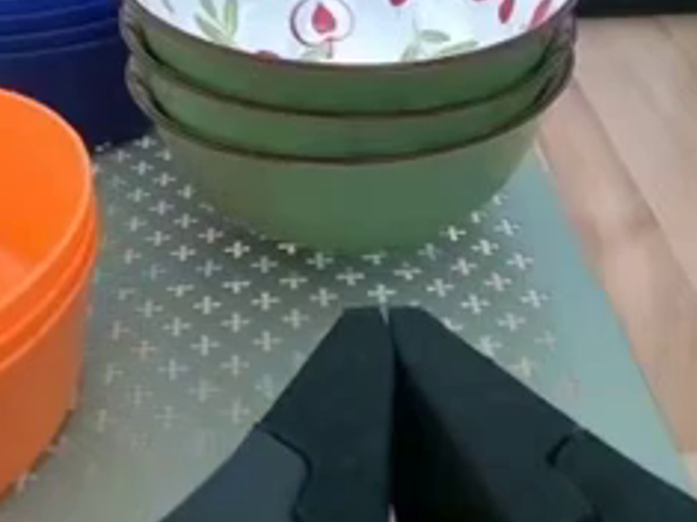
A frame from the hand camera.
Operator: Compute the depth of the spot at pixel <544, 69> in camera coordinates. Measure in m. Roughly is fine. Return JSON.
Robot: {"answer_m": 0.22}
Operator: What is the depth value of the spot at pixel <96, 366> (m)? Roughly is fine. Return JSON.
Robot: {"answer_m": 0.24}
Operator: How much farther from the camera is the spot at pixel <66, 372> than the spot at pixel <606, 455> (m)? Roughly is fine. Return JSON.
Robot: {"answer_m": 0.13}
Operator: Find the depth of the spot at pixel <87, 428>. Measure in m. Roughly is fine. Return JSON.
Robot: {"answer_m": 0.23}
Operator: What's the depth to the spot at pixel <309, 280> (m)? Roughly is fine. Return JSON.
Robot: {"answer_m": 0.27}
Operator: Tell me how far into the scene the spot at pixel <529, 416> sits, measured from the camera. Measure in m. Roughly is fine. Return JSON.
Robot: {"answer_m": 0.08}
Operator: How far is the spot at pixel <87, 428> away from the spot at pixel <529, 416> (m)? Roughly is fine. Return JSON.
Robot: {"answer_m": 0.17}
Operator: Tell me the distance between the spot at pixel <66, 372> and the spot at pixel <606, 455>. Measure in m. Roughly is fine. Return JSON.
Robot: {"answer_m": 0.16}
